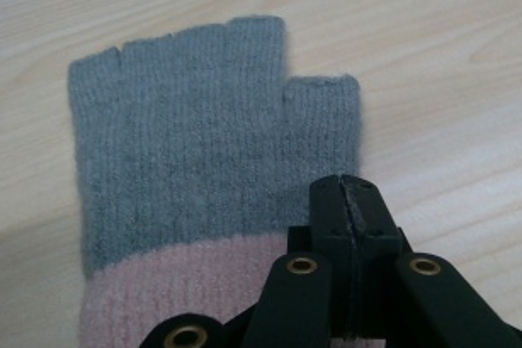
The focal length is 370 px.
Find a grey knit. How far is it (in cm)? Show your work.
Position in the image: (208, 138)
Edges: (79, 165), (357, 103)
Size in pixels = √((357 − 79)² + (165 − 103)²) = 285 px
Physical size ≈ 10.9 cm
Depth = focal length × physical size / size in pixels = 370 × 10.9 / 285 = 14.2 cm
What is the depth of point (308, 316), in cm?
5.7
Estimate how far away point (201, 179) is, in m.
0.132
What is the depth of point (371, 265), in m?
0.077
